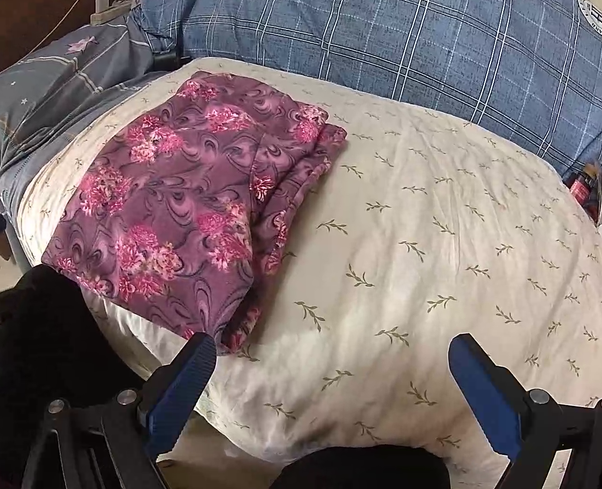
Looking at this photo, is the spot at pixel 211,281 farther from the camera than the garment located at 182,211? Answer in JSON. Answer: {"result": false}
